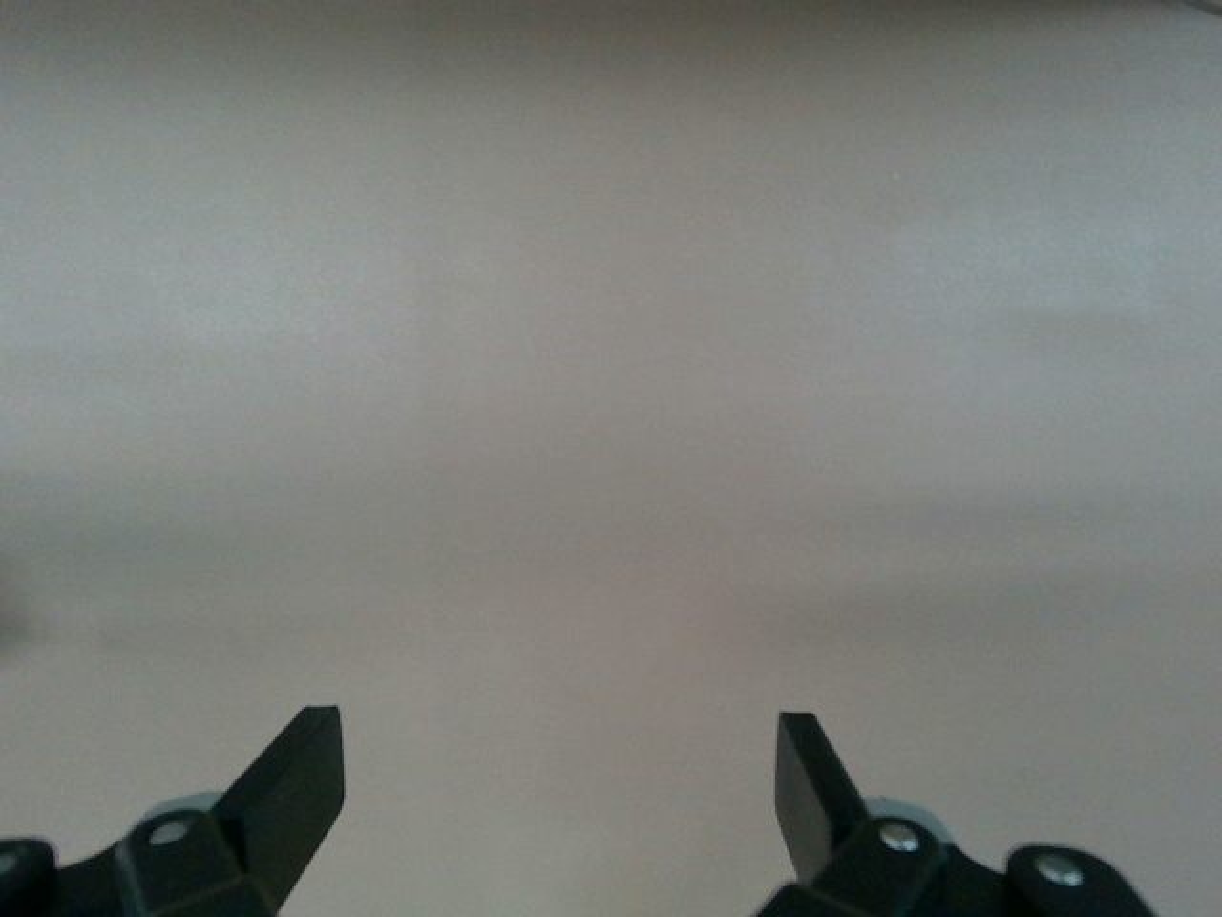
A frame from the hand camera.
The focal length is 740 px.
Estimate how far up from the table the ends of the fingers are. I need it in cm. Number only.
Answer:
40.6
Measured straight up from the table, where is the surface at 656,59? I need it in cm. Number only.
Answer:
0.0
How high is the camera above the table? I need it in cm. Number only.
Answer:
56.0
